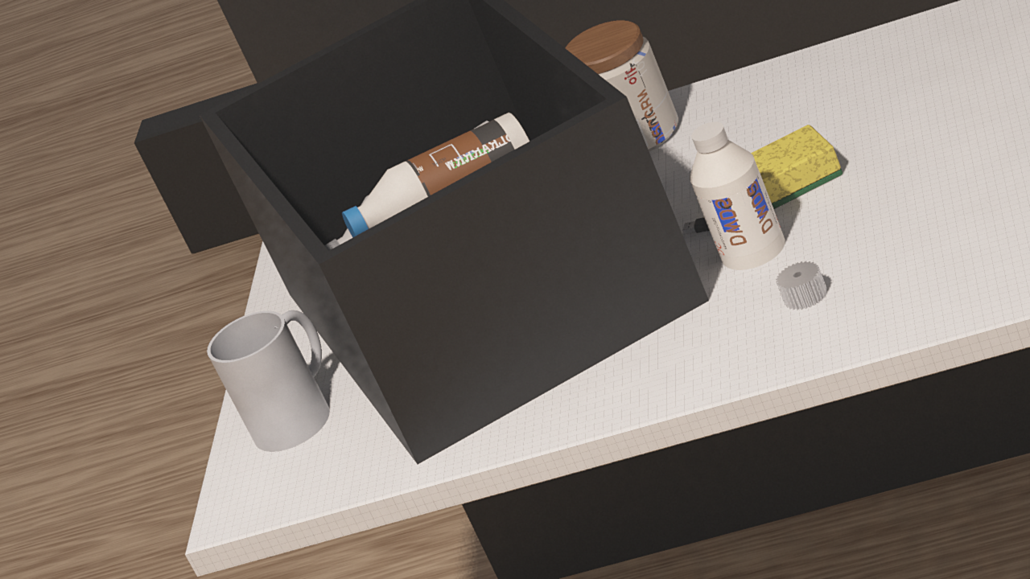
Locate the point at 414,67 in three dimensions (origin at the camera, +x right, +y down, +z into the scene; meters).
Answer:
(-0.099, -0.219, 2.572)

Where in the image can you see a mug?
(271,378)

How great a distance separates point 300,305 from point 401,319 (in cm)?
36.2

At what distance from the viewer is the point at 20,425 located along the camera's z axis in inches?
163.06

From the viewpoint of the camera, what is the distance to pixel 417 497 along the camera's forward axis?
7.428 ft

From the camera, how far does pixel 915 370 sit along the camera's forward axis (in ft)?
7.111

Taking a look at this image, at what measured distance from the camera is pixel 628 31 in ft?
8.447

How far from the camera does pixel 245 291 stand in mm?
4236

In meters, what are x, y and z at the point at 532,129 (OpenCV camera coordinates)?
(0.017, -0.159, 2.603)

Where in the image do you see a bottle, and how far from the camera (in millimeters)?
[734,200], 2315 millimeters

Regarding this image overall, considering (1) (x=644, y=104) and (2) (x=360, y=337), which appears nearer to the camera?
(2) (x=360, y=337)

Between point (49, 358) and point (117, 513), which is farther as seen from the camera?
point (49, 358)

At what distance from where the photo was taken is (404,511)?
7.457 ft

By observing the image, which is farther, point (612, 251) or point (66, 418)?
point (66, 418)

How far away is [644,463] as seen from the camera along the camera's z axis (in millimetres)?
3186

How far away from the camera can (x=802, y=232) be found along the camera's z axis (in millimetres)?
2370

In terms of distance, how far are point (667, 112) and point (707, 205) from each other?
0.289 meters

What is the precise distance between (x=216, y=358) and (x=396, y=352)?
22.5 centimetres

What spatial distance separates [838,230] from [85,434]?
6.435 feet
